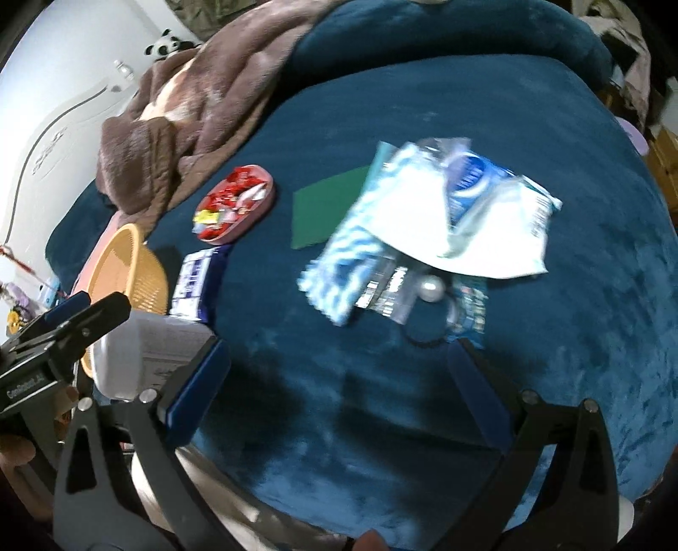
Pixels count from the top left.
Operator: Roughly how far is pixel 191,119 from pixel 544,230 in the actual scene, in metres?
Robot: 0.715 m.
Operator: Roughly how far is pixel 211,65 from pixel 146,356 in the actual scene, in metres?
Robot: 0.607 m.
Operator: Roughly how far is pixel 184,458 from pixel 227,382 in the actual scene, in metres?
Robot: 0.131 m.
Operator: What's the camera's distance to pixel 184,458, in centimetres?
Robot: 22.1 cm.
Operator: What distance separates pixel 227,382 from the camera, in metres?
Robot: 0.264 m.
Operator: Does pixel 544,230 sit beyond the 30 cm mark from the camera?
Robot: No.
